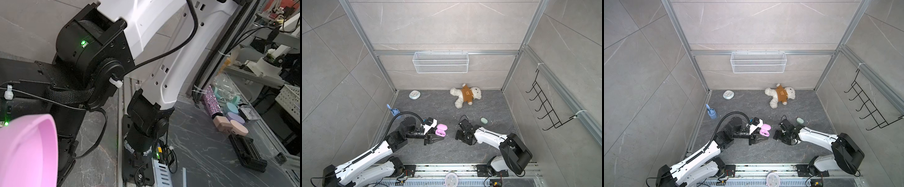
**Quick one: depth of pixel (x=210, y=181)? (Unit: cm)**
53.0 cm

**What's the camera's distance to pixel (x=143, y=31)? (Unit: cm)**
23.5 cm

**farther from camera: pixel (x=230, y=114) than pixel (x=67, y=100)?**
Yes

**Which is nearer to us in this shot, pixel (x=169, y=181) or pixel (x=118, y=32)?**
Pixel (x=118, y=32)

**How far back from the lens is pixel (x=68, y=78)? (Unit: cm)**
22.3 cm

